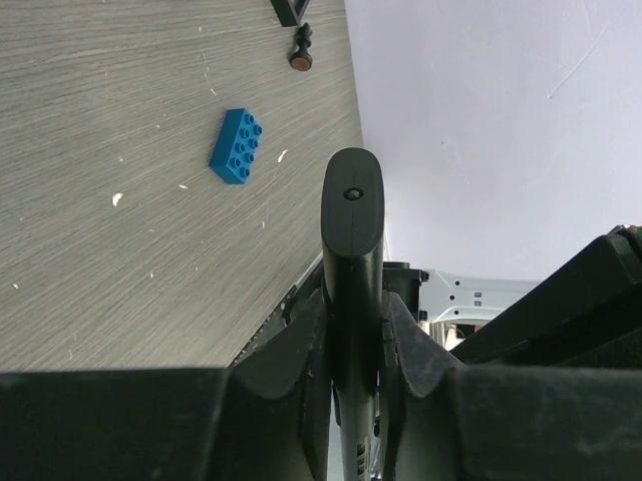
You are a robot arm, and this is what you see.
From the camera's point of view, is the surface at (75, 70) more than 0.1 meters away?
Yes.
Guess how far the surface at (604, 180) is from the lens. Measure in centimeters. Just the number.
66.8
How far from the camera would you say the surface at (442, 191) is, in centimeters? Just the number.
78.0
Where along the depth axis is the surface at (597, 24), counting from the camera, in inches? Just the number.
22.7
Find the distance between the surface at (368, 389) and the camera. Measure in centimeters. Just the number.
11.8
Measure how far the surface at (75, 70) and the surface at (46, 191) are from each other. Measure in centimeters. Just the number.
7.8
